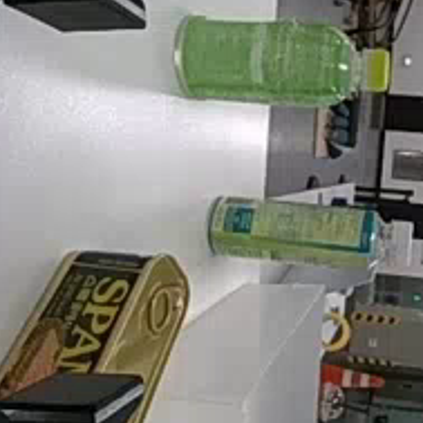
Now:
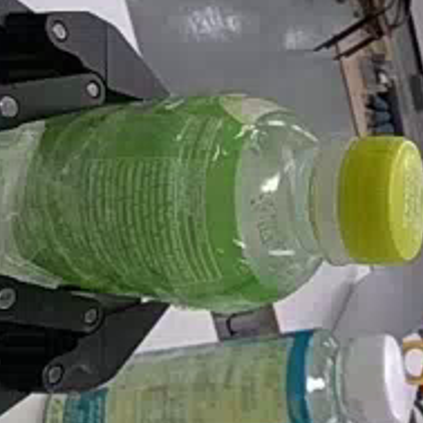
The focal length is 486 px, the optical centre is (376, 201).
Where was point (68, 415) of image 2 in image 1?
[228, 217]
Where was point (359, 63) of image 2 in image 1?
hidden
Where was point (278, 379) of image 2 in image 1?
[358, 224]
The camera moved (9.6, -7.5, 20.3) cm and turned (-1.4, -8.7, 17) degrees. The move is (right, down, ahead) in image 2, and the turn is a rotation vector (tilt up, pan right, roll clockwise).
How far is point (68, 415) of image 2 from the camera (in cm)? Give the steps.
In image 1: (228, 217)
Lens distortion: too large to triangulate
Estimated depth ≈ 23.8 cm
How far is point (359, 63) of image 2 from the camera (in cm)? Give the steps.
In image 1: hidden, so can't triangulate
Estimated depth ≈ 472.8 cm
